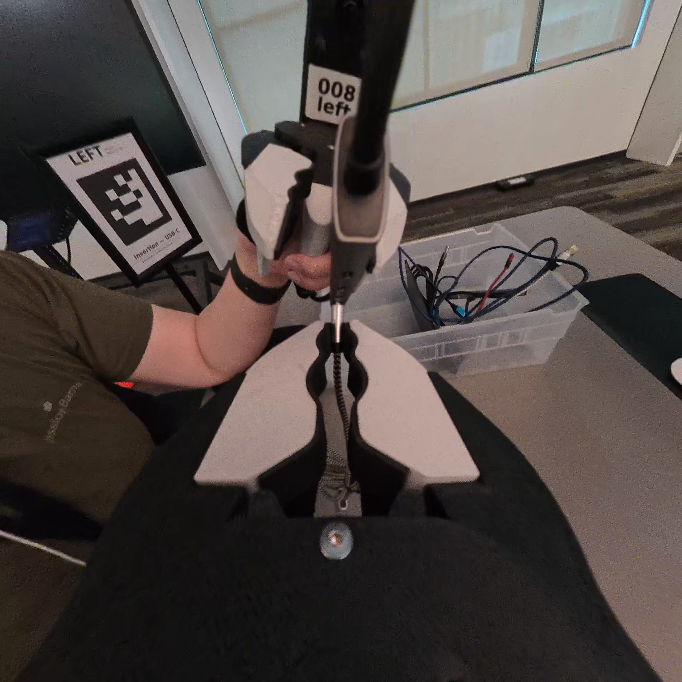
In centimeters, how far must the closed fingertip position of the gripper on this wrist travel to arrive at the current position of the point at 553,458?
28.1

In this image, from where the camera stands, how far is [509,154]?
8.163 ft

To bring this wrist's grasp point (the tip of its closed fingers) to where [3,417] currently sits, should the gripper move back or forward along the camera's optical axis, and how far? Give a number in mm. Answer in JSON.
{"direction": "forward", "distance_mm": 92}

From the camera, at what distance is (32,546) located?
22.8 centimetres

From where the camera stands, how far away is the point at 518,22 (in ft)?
6.660

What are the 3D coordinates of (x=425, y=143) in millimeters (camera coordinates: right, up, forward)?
(714, 1666, 2411)

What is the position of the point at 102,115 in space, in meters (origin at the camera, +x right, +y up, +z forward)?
(-0.873, 0.825, 1.045)

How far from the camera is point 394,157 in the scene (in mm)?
2464

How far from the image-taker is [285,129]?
17.4cm

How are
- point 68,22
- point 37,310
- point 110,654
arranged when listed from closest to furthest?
1. point 110,654
2. point 37,310
3. point 68,22

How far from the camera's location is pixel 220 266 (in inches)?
101.89

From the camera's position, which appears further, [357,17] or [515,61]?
[515,61]

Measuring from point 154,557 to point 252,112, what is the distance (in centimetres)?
297.1

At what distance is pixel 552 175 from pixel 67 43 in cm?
326.6

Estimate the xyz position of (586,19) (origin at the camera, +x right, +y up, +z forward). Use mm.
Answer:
(1738, 2279, 2027)

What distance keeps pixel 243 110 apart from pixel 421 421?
296.4 centimetres

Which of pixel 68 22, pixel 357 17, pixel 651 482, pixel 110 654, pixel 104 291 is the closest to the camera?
pixel 110 654

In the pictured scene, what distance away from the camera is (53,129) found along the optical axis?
106.7cm

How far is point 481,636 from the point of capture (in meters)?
0.040

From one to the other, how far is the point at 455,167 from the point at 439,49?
80.1cm

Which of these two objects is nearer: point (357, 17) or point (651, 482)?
point (357, 17)

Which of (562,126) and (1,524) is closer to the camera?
(1,524)

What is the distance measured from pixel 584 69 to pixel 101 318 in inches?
135.78

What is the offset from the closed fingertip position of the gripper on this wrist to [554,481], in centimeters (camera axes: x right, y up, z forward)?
(20.2, -13.9, 12.4)

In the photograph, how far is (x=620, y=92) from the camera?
224.4cm

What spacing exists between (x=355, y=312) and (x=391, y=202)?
373mm

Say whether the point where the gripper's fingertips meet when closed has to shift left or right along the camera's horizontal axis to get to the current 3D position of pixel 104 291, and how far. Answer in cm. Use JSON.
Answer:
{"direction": "left", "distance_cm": 27.1}
